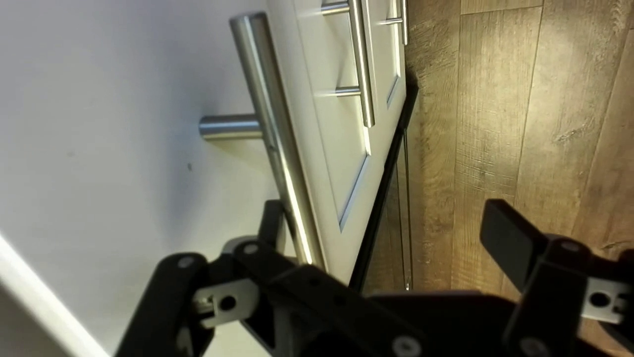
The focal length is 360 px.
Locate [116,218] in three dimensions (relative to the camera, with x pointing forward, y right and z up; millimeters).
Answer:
(127, -71, -14)

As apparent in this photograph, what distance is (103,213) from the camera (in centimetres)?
12.2

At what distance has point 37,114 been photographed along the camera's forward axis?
0.336 feet

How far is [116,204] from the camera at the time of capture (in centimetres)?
12.7

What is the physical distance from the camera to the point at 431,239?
3.820 feet

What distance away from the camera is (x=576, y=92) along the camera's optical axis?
2.621 ft

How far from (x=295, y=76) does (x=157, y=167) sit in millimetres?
153

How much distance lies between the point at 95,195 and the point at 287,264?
68mm

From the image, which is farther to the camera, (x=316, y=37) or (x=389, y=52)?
(x=389, y=52)

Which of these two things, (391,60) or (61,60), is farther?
(391,60)

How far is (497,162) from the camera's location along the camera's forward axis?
94.6cm

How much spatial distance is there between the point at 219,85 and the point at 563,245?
0.511 feet

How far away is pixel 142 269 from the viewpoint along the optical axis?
13.8 centimetres

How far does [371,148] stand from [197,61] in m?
0.35

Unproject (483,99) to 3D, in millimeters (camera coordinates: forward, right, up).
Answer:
(868, 394, 192)

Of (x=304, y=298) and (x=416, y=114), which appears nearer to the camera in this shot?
(x=304, y=298)

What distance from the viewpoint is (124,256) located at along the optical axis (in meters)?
0.13
